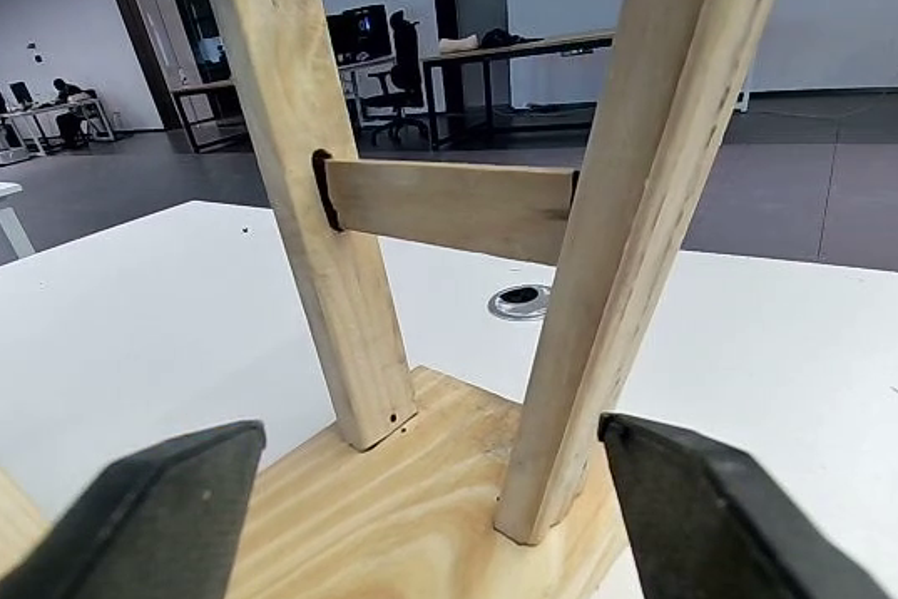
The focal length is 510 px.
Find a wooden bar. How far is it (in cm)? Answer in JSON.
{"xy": [509, 211], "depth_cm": 15.4}
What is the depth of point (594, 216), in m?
0.123
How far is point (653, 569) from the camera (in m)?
0.081
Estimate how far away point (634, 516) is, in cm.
8.8
